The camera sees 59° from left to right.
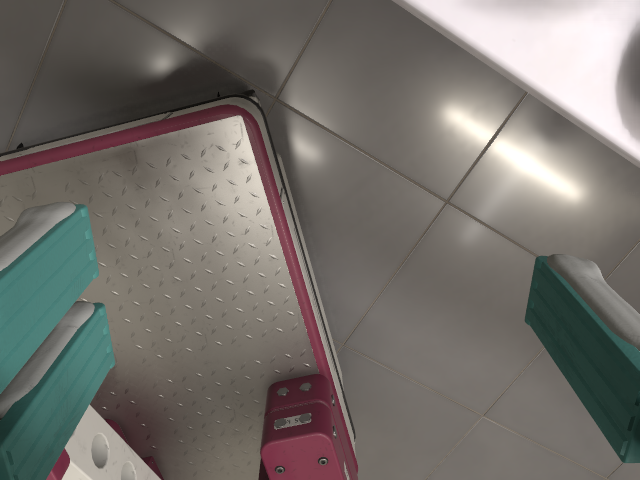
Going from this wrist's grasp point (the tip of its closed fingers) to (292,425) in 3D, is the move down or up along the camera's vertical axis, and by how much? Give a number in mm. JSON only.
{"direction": "down", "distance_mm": 286}

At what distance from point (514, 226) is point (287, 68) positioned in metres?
0.566

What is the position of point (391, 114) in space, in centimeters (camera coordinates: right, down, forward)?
(13.8, -24.2, 108.2)

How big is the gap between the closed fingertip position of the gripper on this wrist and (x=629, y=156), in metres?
0.313

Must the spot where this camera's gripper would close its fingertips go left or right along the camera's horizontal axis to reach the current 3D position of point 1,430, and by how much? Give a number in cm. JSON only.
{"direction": "left", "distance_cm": 5.5}

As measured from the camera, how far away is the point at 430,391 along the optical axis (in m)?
1.342

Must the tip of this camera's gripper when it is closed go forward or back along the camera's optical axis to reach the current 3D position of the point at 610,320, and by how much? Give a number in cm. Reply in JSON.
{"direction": "back", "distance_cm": 2.5}

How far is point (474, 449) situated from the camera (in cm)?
141.5

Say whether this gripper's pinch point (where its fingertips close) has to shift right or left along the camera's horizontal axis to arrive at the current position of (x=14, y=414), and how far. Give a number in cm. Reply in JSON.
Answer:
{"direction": "left", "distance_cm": 5.5}

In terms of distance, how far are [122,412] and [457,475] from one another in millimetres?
872

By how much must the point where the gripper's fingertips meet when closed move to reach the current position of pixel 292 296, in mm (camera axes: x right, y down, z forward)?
(-46, 82, 832)

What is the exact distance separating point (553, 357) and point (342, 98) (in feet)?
3.241

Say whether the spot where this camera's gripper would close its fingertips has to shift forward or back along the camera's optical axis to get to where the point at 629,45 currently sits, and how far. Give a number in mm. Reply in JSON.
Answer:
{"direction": "forward", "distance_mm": 199}

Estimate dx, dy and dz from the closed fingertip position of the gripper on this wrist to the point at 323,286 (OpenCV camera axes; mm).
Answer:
(8, 87, 1095)

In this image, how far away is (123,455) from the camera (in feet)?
1.951

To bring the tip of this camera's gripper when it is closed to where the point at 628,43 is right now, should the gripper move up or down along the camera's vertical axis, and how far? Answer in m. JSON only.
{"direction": "up", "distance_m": 0.130}

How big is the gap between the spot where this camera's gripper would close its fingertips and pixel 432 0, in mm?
250

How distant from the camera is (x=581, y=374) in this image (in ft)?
0.372

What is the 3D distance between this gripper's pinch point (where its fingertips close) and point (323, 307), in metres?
1.124

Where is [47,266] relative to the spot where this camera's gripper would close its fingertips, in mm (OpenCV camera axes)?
(-52, -9, -23)
